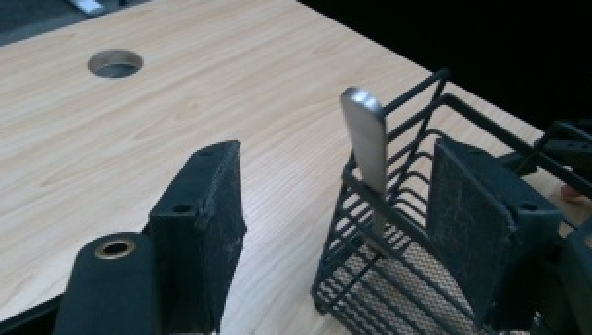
What's the distance from my viewpoint to the surface at x=20, y=111, in centimetres? Leave out the unit.
35.3

What's the distance from my viewpoint to the surface at x=168, y=39, in centimetres? Leave out the unit.
45.4

What's the distance from my viewpoint to the surface at x=497, y=154, in centimetres? Leave out the unit.
39.0

What's the distance from my viewpoint to the surface at x=283, y=271, in centimetres? Leave out the unit.
27.6

